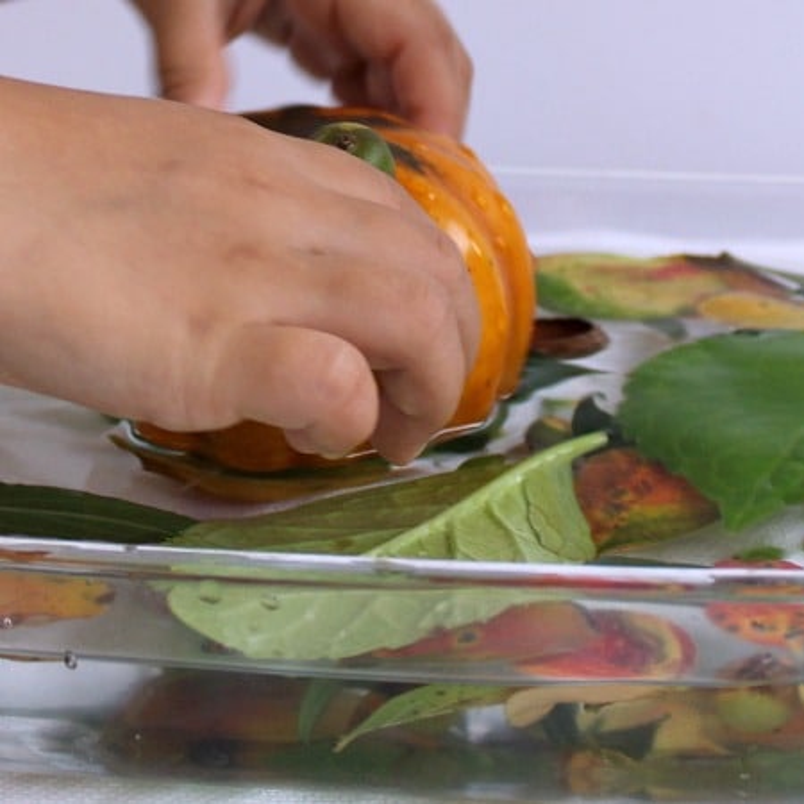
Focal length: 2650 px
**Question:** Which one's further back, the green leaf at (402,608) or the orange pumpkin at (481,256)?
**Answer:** the orange pumpkin

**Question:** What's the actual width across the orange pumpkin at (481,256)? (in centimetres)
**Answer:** 8.4 cm

